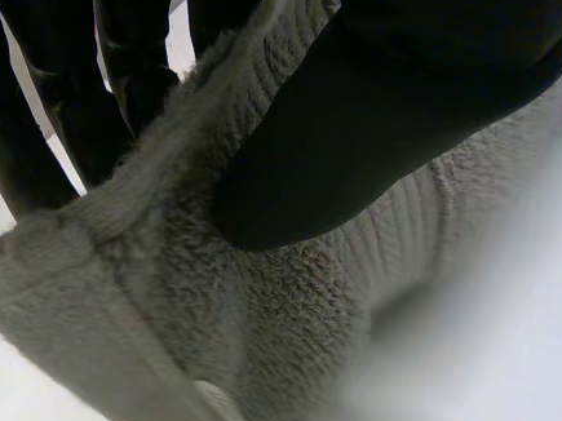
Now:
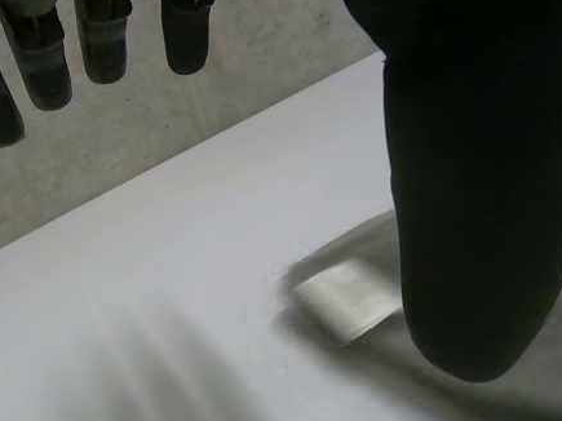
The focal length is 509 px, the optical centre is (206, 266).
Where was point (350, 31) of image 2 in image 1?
out of view
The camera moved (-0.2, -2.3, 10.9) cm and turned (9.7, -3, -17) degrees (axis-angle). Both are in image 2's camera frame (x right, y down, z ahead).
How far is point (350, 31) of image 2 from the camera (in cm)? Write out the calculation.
Match in image 1: out of view, so can't triangulate
Depth ≈ 70.4 cm
